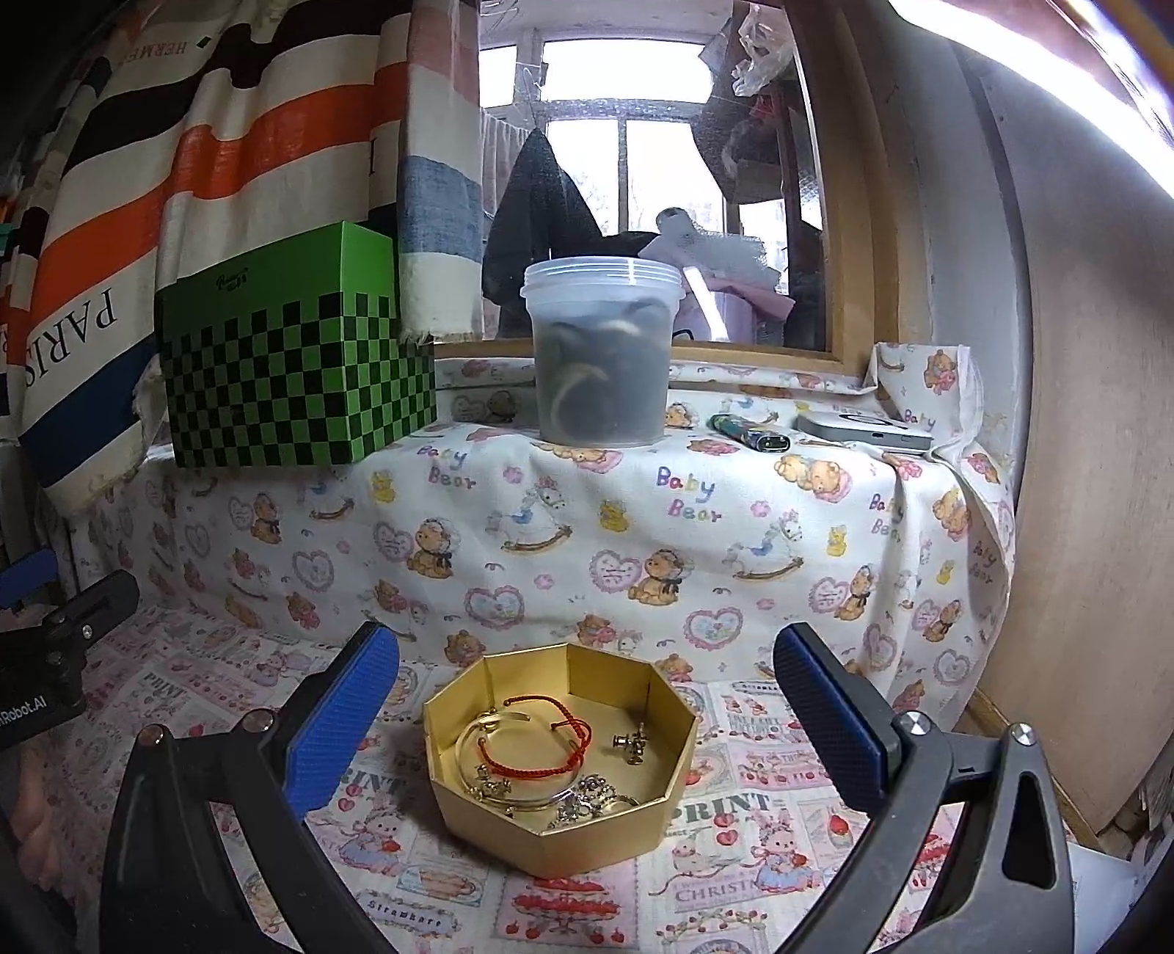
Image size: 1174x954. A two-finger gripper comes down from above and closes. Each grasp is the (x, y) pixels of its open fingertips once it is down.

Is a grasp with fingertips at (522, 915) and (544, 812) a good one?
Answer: Yes

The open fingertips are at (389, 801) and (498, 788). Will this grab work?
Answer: Yes

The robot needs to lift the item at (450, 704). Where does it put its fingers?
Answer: [[652, 753], [707, 746]]

